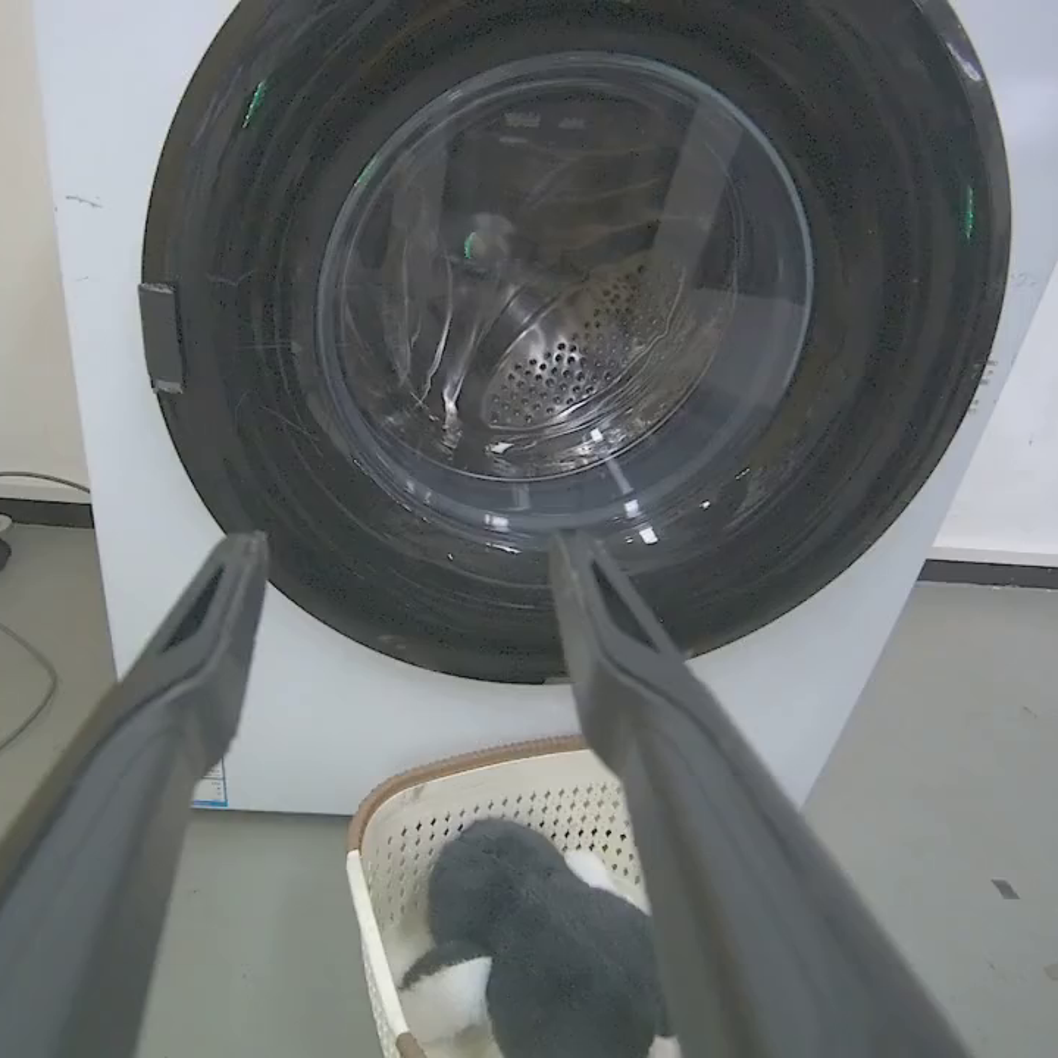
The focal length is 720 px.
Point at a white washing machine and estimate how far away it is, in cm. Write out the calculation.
Location: (542, 266)
Endpoints: (81, 406), (991, 406)
Size in the image = 991 - 81 = 910 px
True size ≈ 60.2 cm
Depth = focal length × true size / size in the image = 720 × 60.2 / 910 = 47.6 cm
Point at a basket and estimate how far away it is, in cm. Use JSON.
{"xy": [537, 783], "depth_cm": 59.9}
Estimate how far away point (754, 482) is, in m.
0.48
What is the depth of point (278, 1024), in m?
0.53
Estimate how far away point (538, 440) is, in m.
0.53
